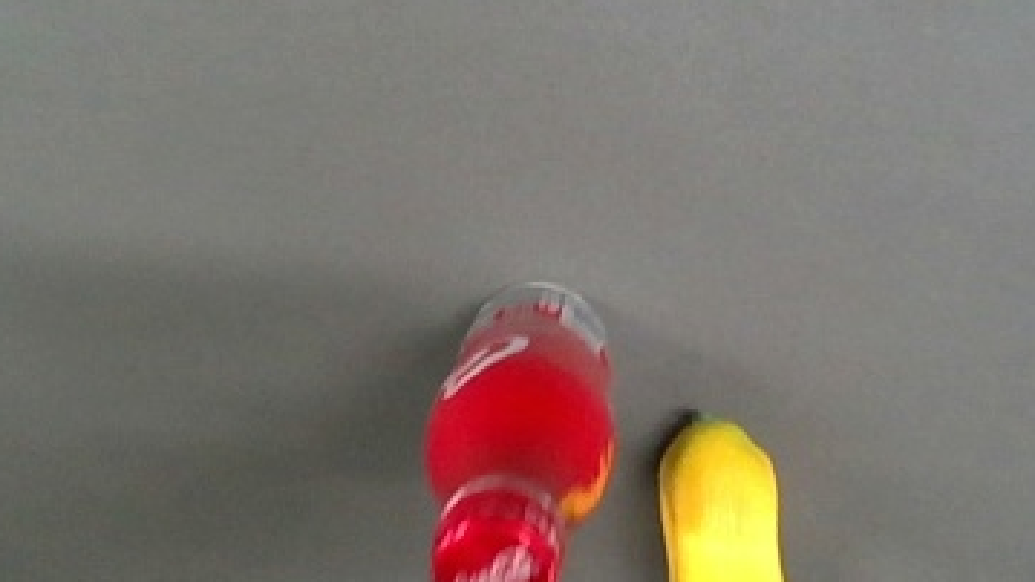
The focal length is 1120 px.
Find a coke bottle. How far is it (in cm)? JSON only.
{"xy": [523, 427], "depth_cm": 25.4}
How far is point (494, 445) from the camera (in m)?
0.25
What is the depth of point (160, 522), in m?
0.41
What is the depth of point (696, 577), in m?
0.36
